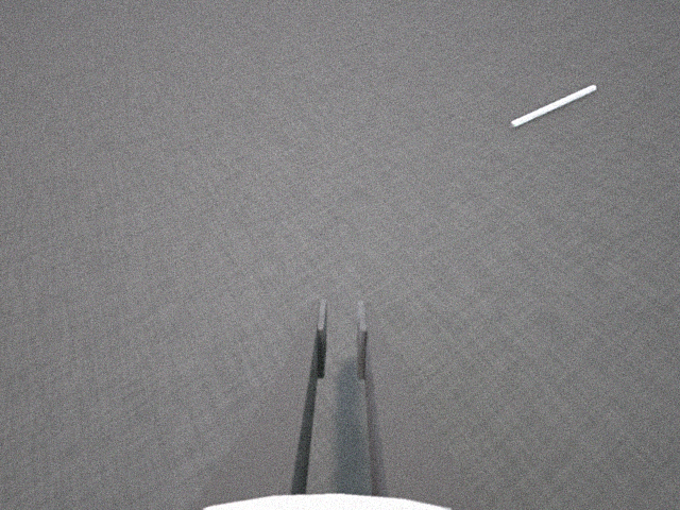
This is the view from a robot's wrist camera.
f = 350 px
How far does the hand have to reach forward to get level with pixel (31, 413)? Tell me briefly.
Estimated 0.7 cm.
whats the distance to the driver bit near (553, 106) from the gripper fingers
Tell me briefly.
22.2 cm in a straight line.
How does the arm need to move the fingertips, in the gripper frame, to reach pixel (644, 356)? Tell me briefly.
You'd move 11.3 cm right, 2.0 cm down and 1.0 cm forward.
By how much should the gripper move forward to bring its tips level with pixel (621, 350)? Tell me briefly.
Approx. 1.3 cm.
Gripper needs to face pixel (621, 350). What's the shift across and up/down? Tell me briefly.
Slide 10.6 cm right and 1.9 cm down.
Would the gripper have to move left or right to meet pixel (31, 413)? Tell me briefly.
Going by the photo, left.
